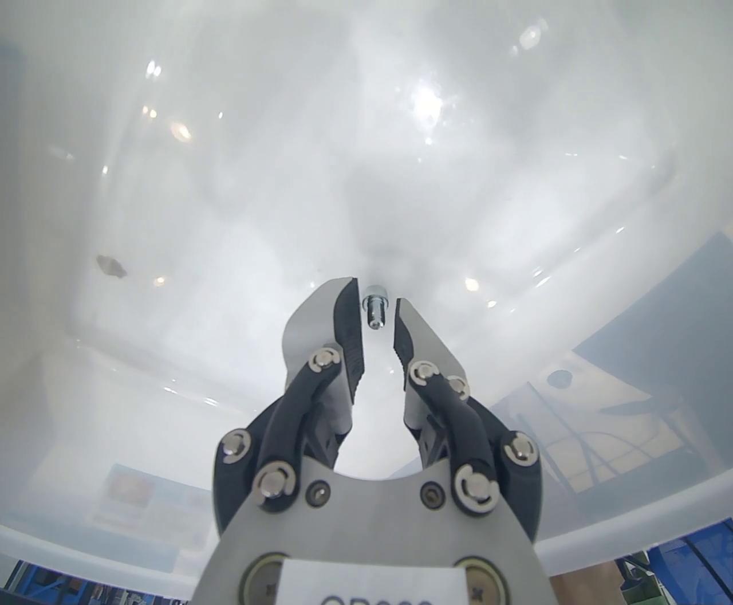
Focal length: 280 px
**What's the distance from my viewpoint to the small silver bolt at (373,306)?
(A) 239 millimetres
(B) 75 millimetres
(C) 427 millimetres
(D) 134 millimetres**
(D)

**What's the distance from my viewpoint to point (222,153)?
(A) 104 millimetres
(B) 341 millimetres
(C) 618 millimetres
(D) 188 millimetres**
(A)

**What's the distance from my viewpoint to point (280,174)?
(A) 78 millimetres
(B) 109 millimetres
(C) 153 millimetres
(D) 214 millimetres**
(B)

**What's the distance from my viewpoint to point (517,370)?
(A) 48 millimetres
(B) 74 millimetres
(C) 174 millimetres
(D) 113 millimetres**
(C)

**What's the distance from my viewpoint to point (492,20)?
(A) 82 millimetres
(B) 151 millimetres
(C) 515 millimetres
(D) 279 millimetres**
(A)

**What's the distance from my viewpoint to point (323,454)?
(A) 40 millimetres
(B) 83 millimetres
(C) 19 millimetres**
(B)

